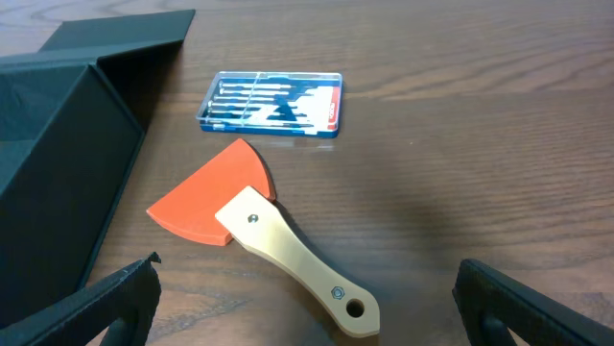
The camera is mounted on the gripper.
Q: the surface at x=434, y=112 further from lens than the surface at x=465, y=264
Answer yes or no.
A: Yes
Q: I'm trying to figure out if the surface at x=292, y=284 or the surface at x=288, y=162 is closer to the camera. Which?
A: The surface at x=292, y=284
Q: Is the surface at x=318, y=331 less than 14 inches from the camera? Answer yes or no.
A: Yes
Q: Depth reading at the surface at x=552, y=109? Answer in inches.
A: 10.8 inches
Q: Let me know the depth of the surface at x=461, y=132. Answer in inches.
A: 10.6 inches
